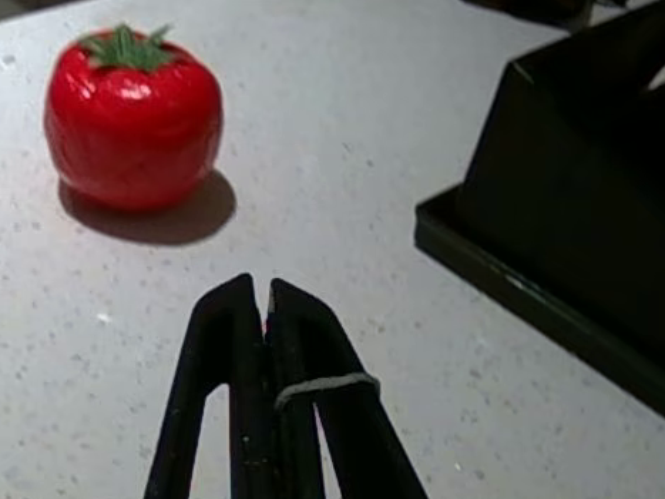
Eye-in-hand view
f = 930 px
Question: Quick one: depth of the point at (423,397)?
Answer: 35.7 centimetres.

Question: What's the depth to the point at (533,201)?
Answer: 38.3 centimetres.

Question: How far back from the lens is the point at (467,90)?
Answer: 54.7 centimetres.

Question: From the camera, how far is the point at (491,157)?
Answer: 38.9 centimetres.

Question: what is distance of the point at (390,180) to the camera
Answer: 46.5 centimetres.

